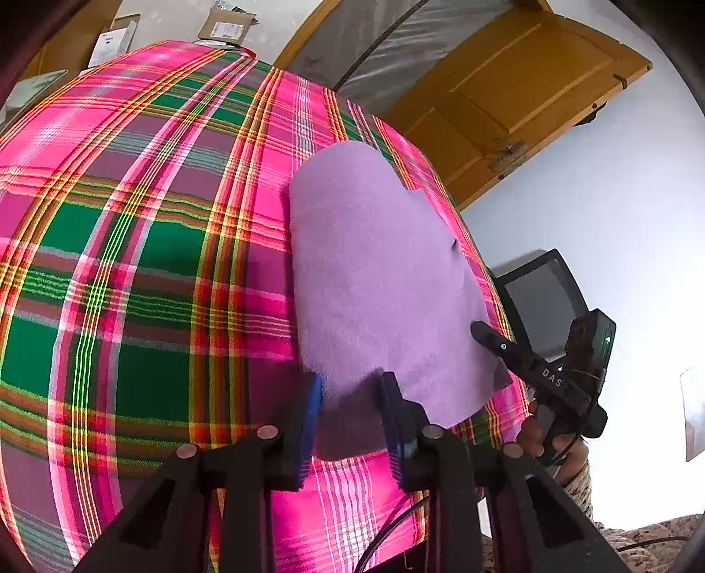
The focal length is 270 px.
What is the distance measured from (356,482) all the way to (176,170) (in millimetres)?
243

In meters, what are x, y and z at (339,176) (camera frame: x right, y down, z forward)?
(-0.006, -0.086, 0.160)

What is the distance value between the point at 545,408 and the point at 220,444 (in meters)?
0.258

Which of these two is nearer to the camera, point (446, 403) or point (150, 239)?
point (150, 239)

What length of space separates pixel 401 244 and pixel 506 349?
143 mm

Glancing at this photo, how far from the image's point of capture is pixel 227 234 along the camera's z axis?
159 millimetres

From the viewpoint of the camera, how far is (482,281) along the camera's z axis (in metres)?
0.412

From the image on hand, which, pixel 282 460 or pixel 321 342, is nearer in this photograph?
pixel 282 460

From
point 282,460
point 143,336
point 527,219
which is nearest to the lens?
point 282,460

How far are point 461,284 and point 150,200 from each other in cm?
26.5

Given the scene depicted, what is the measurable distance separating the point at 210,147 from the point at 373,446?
0.840ft

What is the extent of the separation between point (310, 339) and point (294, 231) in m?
0.076

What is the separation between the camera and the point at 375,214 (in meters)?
0.157

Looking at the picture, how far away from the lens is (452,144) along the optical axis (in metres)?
1.006

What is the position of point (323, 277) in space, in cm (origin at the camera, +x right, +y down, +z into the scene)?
(-1.4, -1.7, 14.5)

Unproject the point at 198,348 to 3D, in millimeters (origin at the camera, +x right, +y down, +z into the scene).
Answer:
(-74, 19, 119)

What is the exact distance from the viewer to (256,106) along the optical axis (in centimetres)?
26.1

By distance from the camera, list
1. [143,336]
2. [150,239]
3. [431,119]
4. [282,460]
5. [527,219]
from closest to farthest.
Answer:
1. [282,460]
2. [143,336]
3. [150,239]
4. [527,219]
5. [431,119]

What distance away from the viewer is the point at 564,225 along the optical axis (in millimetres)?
806

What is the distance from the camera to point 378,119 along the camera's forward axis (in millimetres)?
549

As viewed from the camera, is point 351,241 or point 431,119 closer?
point 351,241

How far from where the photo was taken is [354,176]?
0.522ft

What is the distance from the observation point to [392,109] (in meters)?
1.413
